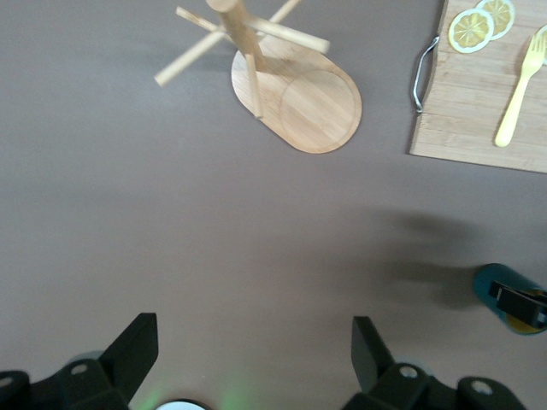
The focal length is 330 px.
less depth (point (534, 276) vs point (351, 54)): Point (351, 54)
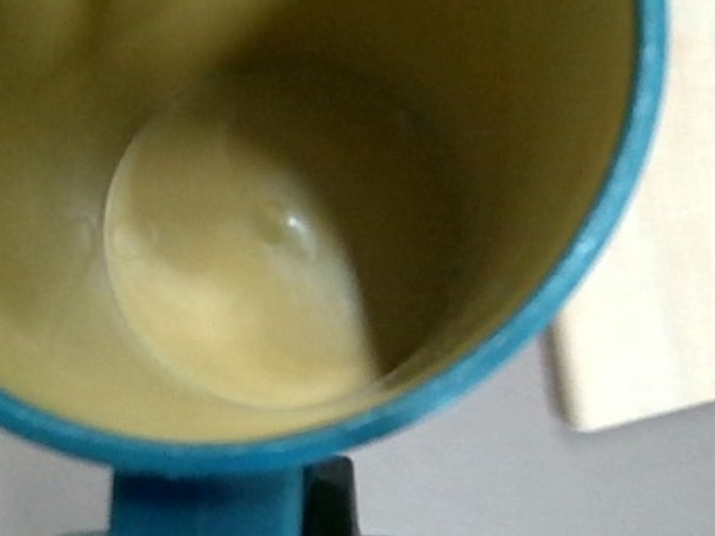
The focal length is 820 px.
less depth (point (636, 85) vs point (87, 467)): Point (636, 85)
